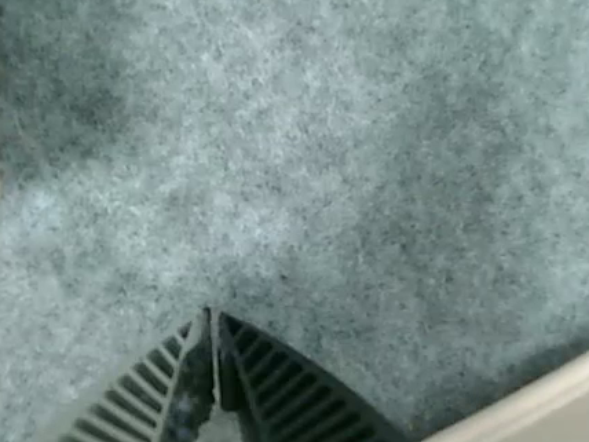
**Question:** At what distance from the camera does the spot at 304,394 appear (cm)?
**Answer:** 10.1

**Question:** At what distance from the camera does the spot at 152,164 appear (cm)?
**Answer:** 12.6

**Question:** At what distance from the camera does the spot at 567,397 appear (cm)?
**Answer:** 14.7

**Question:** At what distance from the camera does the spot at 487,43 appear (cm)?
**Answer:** 14.2

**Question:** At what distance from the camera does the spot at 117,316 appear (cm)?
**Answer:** 12.7

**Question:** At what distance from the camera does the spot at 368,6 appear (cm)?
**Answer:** 13.5

